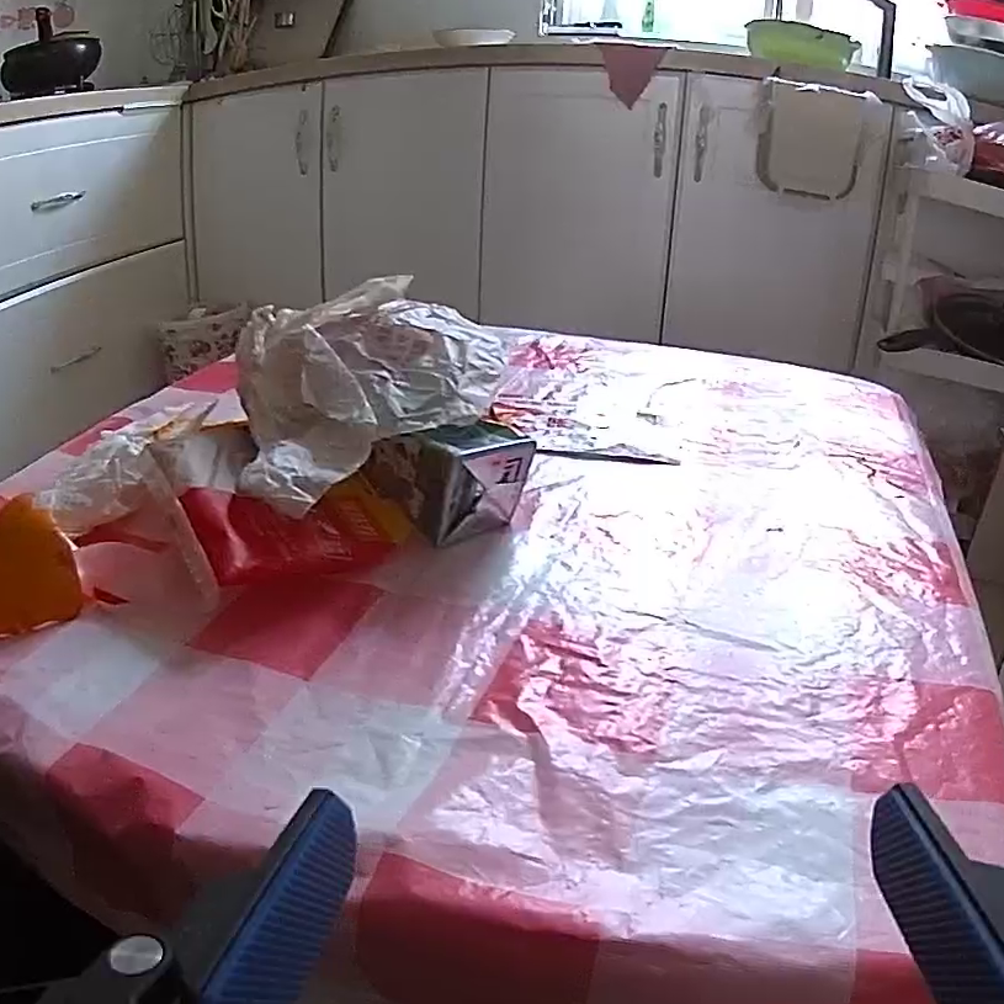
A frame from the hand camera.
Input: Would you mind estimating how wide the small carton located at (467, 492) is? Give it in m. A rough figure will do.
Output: Something like 0.06 m.
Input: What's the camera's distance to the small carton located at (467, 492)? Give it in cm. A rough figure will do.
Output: 29 cm or so.
